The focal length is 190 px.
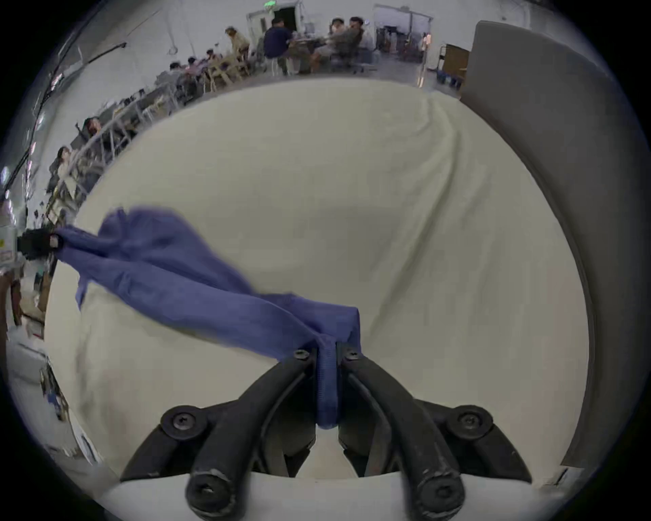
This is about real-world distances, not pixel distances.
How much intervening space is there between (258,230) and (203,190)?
0.157 metres

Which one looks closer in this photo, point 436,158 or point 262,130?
point 436,158

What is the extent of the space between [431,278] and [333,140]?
0.290 m

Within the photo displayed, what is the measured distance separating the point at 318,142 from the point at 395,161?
0.142 m

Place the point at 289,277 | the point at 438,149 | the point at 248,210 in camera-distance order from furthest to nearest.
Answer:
the point at 438,149
the point at 248,210
the point at 289,277

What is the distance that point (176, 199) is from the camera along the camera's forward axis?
0.889ft

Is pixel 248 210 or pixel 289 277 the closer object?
pixel 289 277

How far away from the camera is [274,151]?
30.5cm

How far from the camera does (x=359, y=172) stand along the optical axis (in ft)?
0.872

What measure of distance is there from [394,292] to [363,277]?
0.035 meters

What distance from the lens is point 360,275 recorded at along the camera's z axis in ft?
0.641

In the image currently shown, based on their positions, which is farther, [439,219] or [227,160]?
[227,160]

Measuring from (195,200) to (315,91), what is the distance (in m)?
0.549

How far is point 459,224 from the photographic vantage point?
22.0 centimetres

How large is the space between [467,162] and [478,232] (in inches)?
7.35

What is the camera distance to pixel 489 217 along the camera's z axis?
0.739 feet

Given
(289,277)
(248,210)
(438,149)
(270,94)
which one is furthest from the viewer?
(270,94)

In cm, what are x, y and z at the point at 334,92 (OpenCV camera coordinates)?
(2.9, -55.0, 47.1)

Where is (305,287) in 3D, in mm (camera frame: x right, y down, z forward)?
(-20, 27, 193)

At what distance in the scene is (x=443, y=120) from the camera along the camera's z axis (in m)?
0.378

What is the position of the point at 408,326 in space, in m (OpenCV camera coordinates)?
(0.082, 0.065, 0.173)

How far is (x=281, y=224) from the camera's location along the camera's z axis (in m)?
0.229

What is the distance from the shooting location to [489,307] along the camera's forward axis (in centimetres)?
17.0
